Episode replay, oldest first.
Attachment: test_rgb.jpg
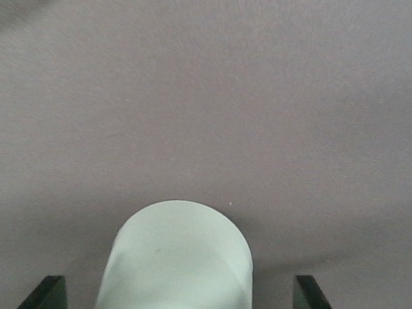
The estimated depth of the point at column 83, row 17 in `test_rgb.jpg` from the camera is 18.3 centimetres.
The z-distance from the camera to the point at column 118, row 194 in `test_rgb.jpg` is 20.0 centimetres.
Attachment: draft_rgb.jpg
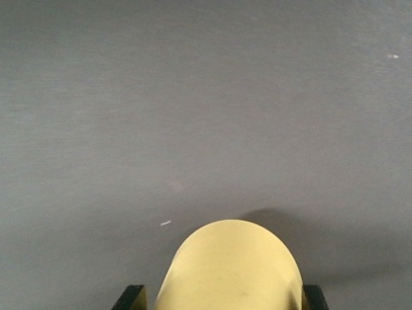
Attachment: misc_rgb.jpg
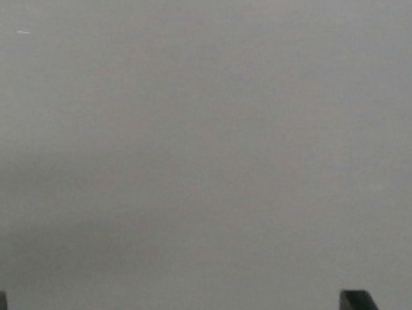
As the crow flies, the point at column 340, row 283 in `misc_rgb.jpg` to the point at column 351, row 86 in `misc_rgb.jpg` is 20.7 centimetres.
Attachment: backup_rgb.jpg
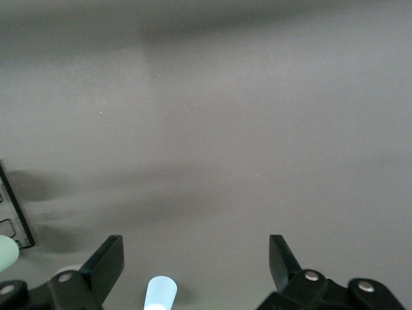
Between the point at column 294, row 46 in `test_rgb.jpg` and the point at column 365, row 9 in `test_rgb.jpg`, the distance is 3.7 centimetres.
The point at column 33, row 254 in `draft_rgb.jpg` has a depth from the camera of 23.7 centimetres.
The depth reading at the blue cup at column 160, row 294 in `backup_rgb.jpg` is 57.8 centimetres.
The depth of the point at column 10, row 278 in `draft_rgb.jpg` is 24.2 centimetres.
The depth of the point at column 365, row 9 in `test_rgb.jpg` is 18.5 centimetres.
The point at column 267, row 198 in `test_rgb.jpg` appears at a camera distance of 20.2 centimetres.
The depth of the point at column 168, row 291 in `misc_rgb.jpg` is 59.4 centimetres.
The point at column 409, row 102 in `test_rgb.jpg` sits 19.4 centimetres from the camera.
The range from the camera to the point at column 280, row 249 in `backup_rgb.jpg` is 12.8 centimetres.
